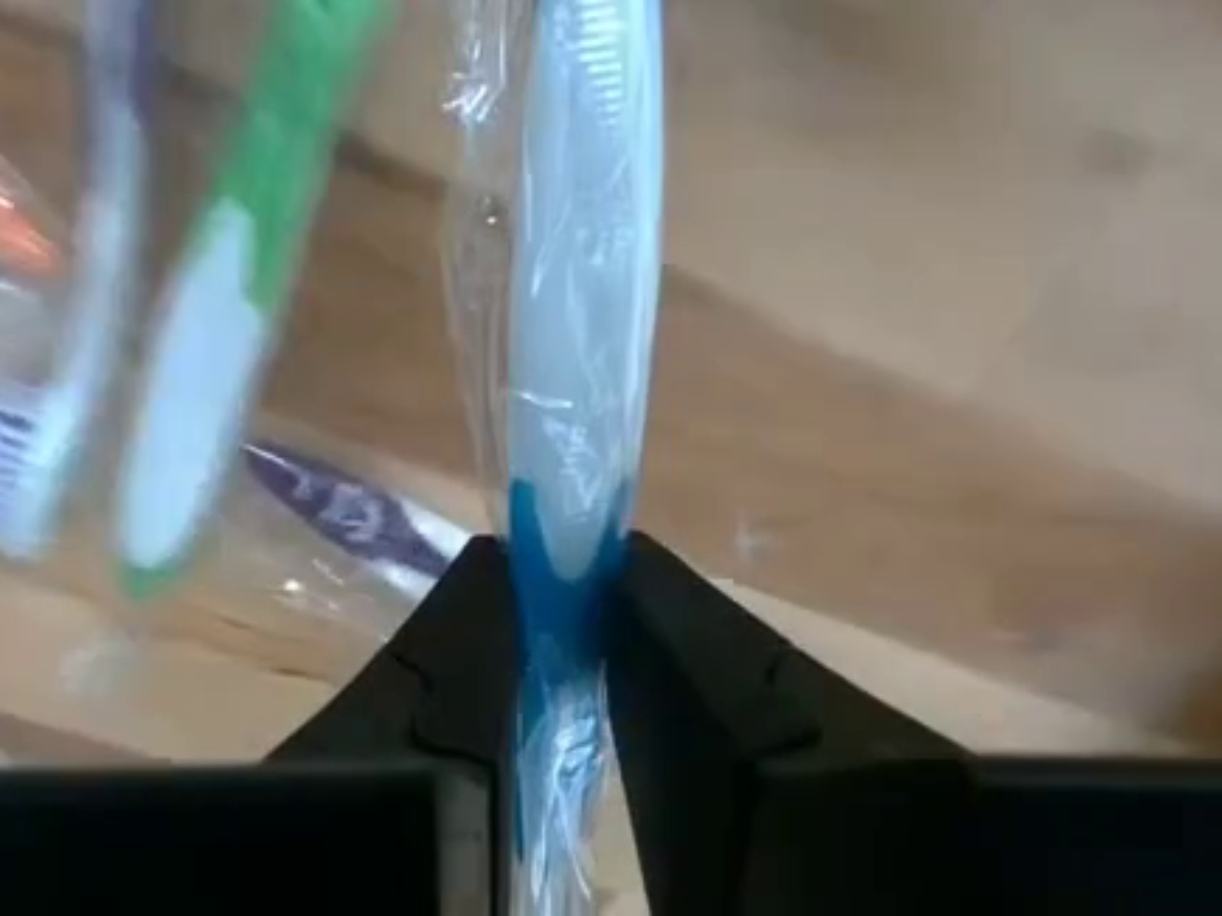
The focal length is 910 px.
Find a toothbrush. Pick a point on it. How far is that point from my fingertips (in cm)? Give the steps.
Where the fingertips would meet: pixel (569, 562), depth ~ 10.9 cm
Toothbrush: pixel (223, 302), depth ~ 13.1 cm
Forward = object depth - fingertip depth = 13.1 - 10.9 = 2.2 cm
Right of the fingertips ~ -4.8 cm
Down from the fingertips ~ -3.4 cm
Distance = sqrt(forward**2 + right**2 + down**2) = sqrt(2.2**2 + (-4.8)**2 + (-3.4)**2) = 6.3 cm
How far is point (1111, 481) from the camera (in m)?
0.14
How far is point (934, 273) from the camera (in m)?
0.13
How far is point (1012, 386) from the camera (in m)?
0.14
